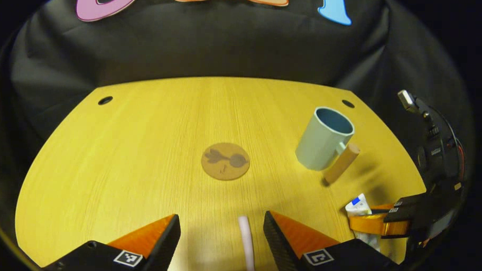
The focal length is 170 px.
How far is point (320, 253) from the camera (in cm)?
6.3
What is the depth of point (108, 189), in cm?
21.9
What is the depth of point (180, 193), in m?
0.23
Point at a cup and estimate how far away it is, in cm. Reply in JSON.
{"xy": [328, 133], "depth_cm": 19.6}
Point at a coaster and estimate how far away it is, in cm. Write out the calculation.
Location: (225, 159)
Edge pixels: (201, 161), (249, 161)
Size in the image = 249 - 201 = 48 px
Real size: about 7.7 cm
Depth = focal length * real size / size in the image = 170 * 7.7 / 48 = 27.3 cm
